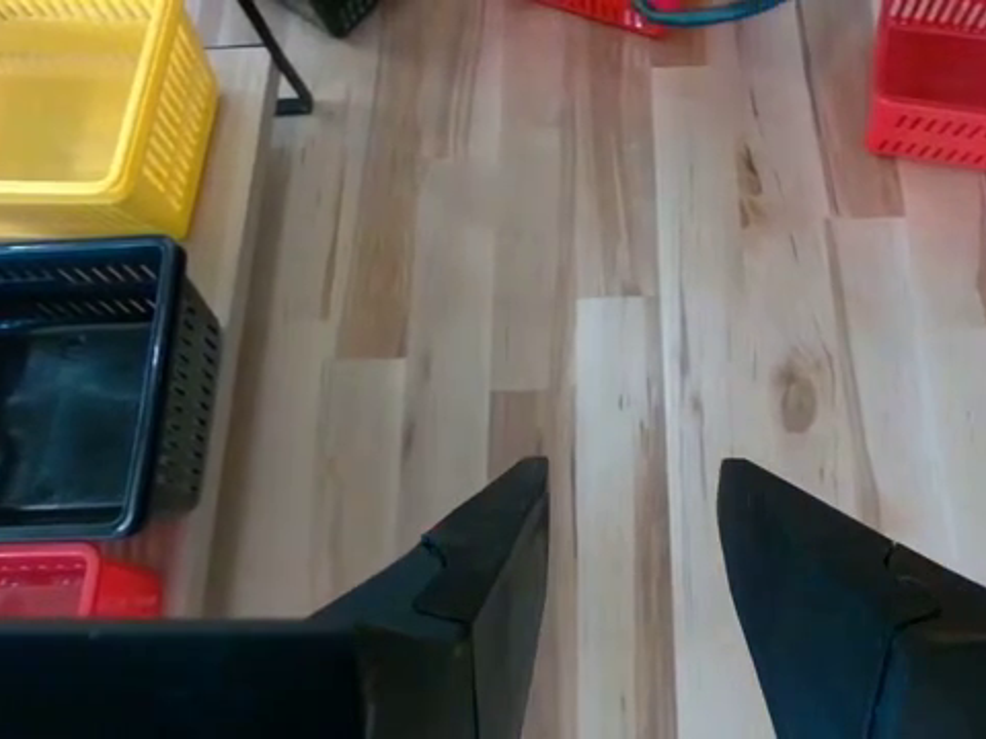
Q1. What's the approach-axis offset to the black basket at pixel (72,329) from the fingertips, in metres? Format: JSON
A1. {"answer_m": 0.197}

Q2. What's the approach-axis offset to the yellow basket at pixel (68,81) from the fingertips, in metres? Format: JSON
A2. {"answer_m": 0.271}

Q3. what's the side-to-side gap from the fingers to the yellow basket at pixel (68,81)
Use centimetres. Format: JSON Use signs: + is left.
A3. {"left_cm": 27.6}

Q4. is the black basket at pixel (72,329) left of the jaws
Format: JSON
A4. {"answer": true}

